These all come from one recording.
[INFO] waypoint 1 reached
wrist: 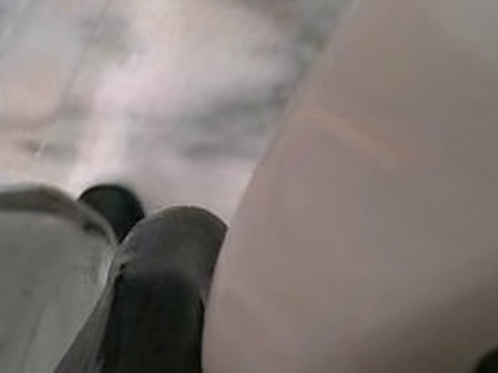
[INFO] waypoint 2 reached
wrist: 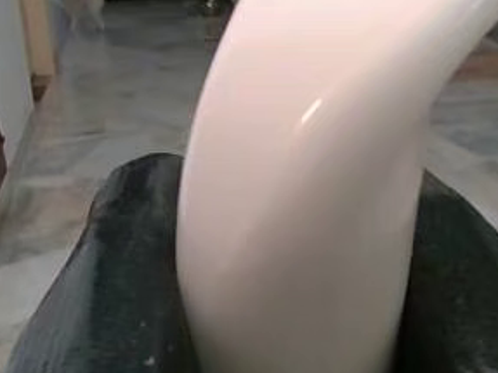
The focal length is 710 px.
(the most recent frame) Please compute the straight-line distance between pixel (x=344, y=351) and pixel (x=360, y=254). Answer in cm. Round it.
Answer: 1 centimetre.
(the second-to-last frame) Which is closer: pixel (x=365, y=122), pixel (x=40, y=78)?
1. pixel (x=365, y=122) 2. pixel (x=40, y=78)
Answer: 1.
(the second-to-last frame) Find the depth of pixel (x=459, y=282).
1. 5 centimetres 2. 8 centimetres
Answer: 2.
